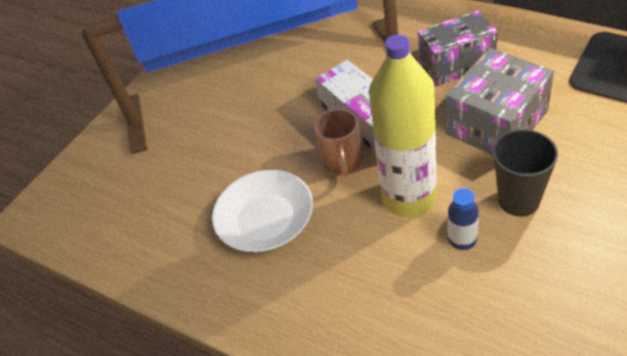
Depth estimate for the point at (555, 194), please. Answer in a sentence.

Its depth is about 1004mm.

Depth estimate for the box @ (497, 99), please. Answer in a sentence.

Its depth is about 1026mm.

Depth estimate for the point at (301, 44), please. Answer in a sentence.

Its depth is about 1347mm.

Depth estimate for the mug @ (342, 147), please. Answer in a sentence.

Its depth is about 1042mm.

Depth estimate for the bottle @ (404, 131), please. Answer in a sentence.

Its depth is about 874mm.

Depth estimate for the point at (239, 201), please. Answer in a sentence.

Its depth is about 1086mm.

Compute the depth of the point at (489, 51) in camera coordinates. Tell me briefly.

Around 1102mm.

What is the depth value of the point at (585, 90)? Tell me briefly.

1128mm.

